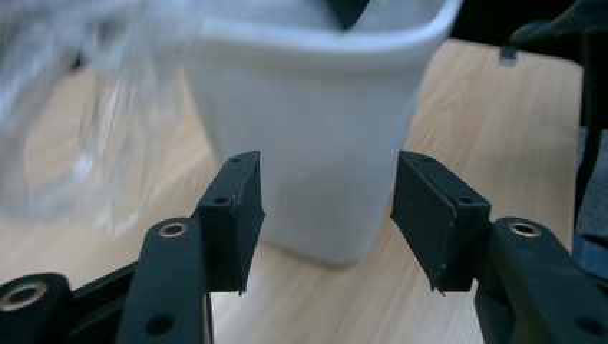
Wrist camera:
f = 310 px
the camera and the surface at column 79, row 231 more than 30 centimetres apart? no
Distance from camera: which is greater, the surface at column 58, row 175 or the bin wall seen at column 316, row 129? the surface at column 58, row 175
How much distance separates the camera from the surface at column 525, row 154? approx. 28.7 centimetres
I want to know how far the surface at column 310, row 91 is from the camera. approx. 10.6 centimetres
